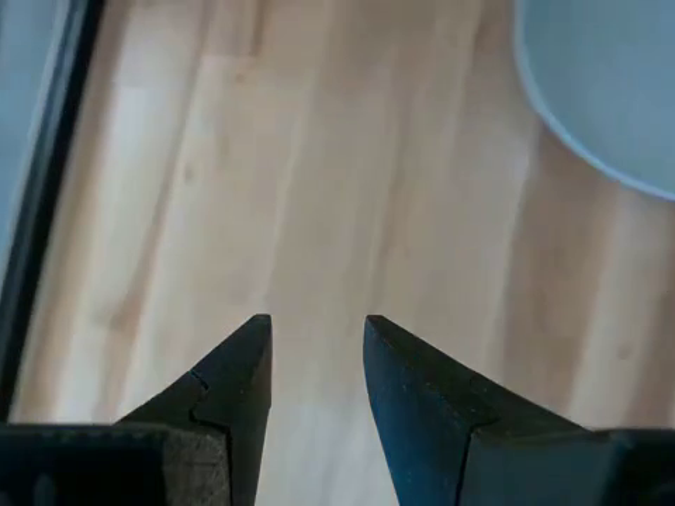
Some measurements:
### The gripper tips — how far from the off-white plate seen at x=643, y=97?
approximately 0.240 m

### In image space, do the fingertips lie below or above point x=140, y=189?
below

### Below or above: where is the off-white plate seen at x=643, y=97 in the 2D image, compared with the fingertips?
above

